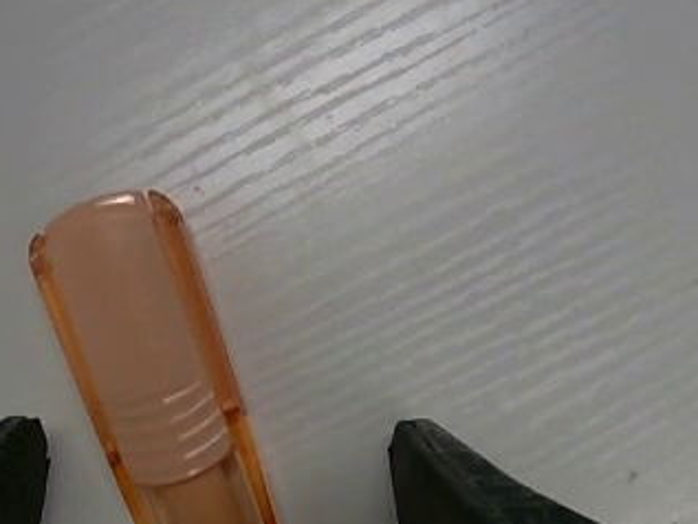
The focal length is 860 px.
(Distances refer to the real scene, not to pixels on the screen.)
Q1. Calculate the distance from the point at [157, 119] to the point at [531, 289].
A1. 7.1 centimetres

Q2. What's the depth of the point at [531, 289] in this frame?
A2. 15.2 centimetres

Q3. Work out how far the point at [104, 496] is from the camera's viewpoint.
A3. 14.5 centimetres

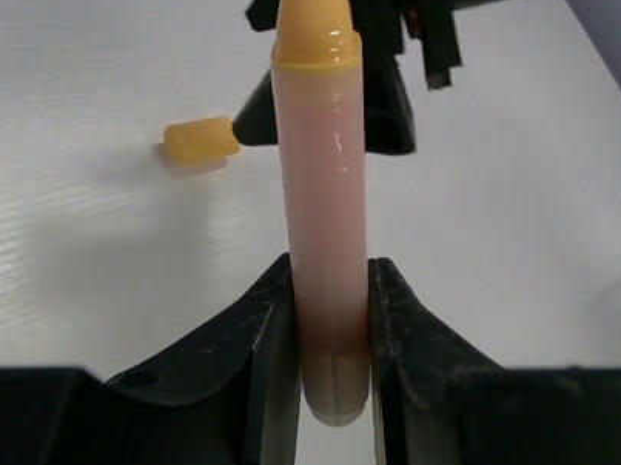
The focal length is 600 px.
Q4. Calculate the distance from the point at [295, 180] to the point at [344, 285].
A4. 2.1 centimetres

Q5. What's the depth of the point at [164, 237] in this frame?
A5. 32.4 centimetres

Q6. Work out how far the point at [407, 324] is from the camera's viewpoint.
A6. 9.7 centimetres

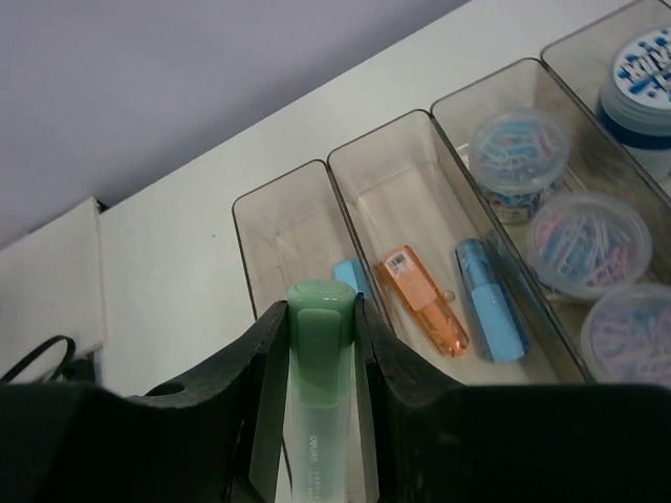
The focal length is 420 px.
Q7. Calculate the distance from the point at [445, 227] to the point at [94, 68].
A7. 32.5 centimetres

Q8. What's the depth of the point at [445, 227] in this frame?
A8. 30.6 centimetres

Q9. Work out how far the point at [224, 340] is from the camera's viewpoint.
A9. 33.3 centimetres

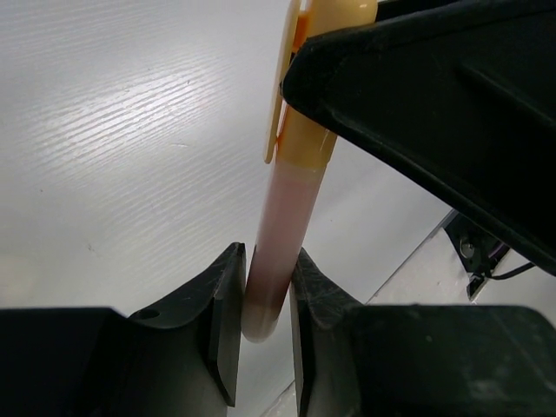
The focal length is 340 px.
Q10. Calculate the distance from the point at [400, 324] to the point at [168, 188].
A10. 25.9 centimetres

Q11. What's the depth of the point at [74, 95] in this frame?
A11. 24.4 centimetres

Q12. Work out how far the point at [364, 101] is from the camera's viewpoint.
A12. 7.1 centimetres

